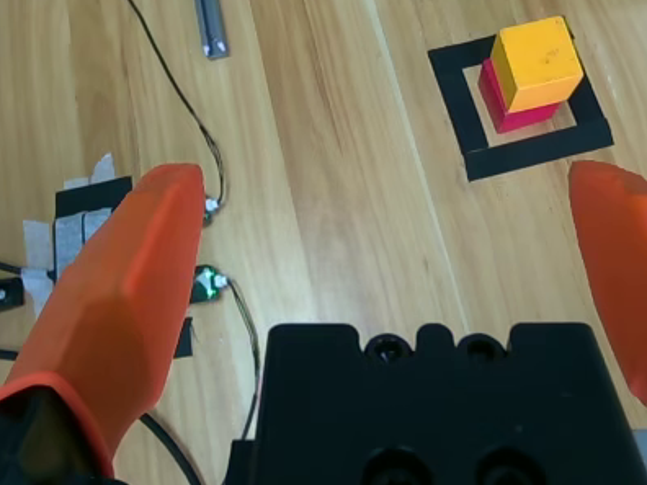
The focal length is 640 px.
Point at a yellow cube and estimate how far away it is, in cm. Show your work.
Pixel: (535, 57)
Endpoints: (524, 24), (549, 105)
Apparent span = √((549 − 524)² + (105 − 24)²) = 85 px
Actual span ≈ 5.3 cm
Depth = focal length × actual span / apparent span = 640 × 5.3 / 85 = 39.9 cm
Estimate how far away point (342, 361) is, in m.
0.079
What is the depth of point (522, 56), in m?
0.373
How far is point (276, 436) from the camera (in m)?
0.070
